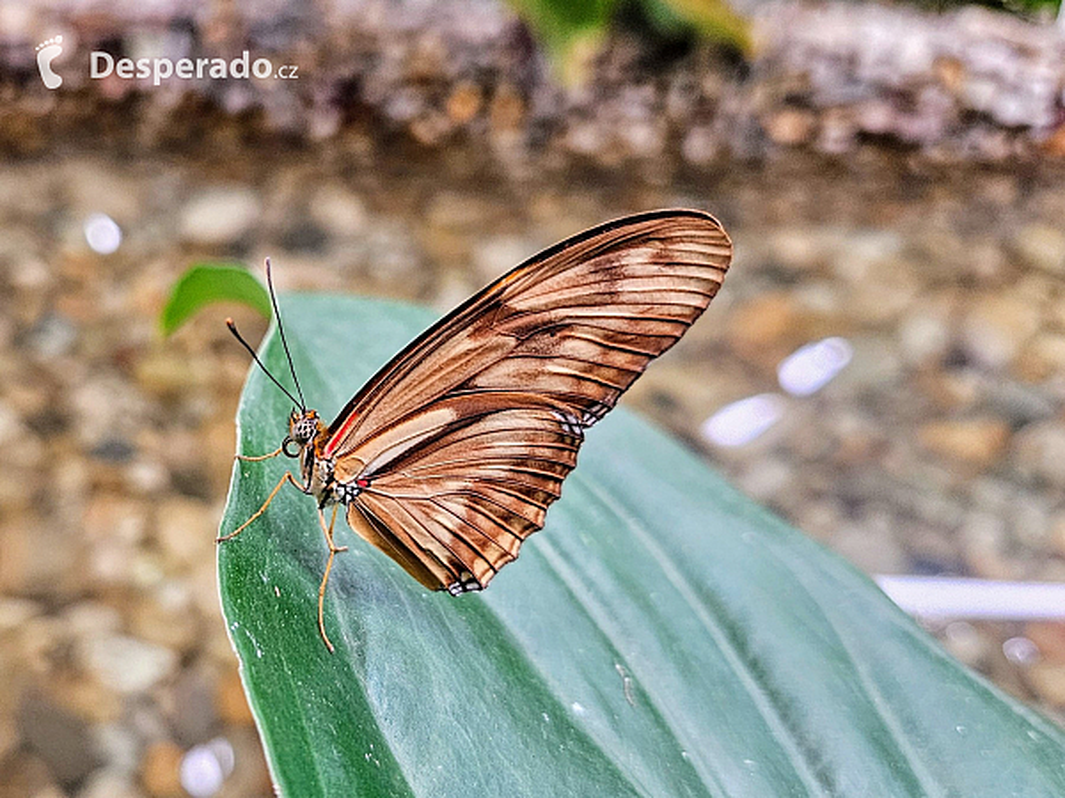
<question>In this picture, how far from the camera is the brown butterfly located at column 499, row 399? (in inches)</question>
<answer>Its depth is about 5.8 inches.</answer>
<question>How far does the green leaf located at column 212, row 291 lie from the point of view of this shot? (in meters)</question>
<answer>The depth is 0.195 meters.</answer>
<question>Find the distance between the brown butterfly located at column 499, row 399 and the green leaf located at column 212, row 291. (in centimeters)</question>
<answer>Roughly 6.4 centimeters in a straight line.</answer>
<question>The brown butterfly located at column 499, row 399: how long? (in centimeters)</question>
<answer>I'd guess 5.8 centimeters.</answer>
